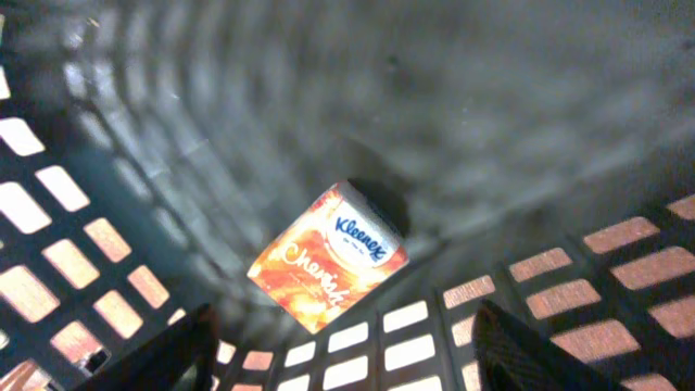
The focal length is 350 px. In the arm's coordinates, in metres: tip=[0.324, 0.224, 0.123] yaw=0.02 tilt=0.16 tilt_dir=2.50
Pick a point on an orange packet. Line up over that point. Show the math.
Orange packet: at (337, 254)
Spot straight below the gripper: (368, 203)
Offset right in the picture ~ -0.013 m
Offset up in the picture ~ -0.025 m
Picture right, in the arm's axes = (cos(yaw), sin(yaw)) = (cos(0.02), sin(0.02)) = (1.000, 0.020)
Picture up, in the arm's axes = (-sin(yaw), cos(yaw)) = (-0.020, 1.000)
Move = offset right * picture right + offset up * picture up = -0.013 * (1.000, 0.020) + (-0.025) * (-0.020, 1.000) = (-0.012, -0.025) m
Goal = tip + move = (0.324, 0.224) + (-0.012, -0.025) = (0.312, 0.199) m
Distance to move = sqrt((-0.012)**2 + (-0.025)**2) = 0.028 m
Already lined up (within 0.02 m)? 0.028 >= 0.02, so no
